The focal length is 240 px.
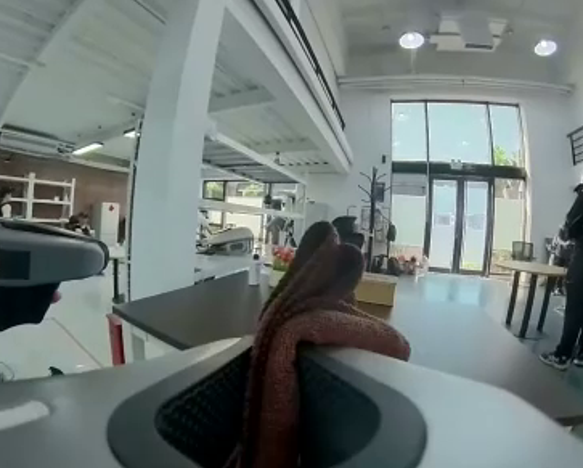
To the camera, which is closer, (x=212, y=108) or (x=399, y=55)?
(x=212, y=108)

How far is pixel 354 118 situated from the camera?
5.71m

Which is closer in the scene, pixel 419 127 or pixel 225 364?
pixel 225 364

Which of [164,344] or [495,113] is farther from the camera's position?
[495,113]

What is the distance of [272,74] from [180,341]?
2.17 metres

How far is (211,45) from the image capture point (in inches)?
41.31

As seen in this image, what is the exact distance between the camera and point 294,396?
92 millimetres

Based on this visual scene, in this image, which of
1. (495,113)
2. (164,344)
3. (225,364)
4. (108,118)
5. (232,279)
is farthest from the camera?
(495,113)

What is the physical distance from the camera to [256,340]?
3.87 inches

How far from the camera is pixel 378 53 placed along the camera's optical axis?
193.63 inches

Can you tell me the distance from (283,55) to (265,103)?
2.492 ft

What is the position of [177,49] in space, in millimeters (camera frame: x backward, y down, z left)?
(-932, -913, 563)

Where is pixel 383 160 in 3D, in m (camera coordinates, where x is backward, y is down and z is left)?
(-5.511, -1.773, -2.236)

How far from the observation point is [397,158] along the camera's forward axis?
556.4cm

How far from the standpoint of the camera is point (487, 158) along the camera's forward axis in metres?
4.73

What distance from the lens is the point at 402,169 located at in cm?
552.4

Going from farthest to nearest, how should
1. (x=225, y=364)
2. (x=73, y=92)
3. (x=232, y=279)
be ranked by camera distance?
(x=73, y=92)
(x=232, y=279)
(x=225, y=364)

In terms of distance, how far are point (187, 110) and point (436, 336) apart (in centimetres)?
132.2

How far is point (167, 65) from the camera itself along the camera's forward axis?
0.95m

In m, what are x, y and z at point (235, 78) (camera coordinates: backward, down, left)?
(-2.405, -1.785, 0.637)

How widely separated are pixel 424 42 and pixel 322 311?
6.58m

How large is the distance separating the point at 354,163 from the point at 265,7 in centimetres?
471.5

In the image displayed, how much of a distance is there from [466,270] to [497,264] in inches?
29.17
